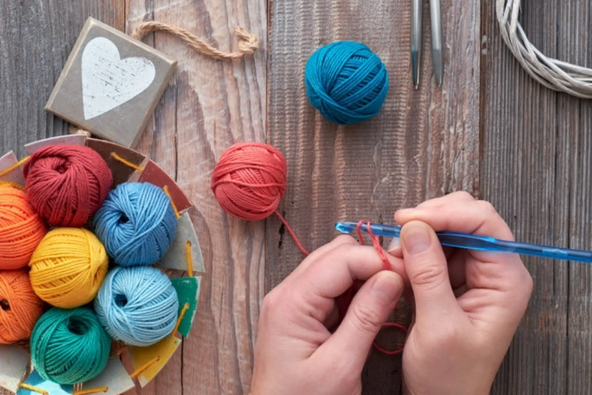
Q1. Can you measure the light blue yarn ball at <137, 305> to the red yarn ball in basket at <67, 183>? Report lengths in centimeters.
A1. The actual distance between the light blue yarn ball at <137, 305> and the red yarn ball in basket at <67, 183> is close to 9.3 cm.

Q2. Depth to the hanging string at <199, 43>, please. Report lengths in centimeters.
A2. Along the camera's viewing axis, the hanging string at <199, 43> is 67.3 cm out.

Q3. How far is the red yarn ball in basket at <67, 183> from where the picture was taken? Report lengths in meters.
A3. Measured from the camera, the red yarn ball in basket at <67, 183> is 0.606 m away.

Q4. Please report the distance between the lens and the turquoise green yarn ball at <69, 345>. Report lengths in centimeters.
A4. The turquoise green yarn ball at <69, 345> has a depth from the camera of 61.0 cm.

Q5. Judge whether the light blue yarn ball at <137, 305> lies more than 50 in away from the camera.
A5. Nope.

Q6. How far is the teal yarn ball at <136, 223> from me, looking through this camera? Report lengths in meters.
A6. Seen from the camera, the teal yarn ball at <136, 223> lies at a depth of 0.613 m.

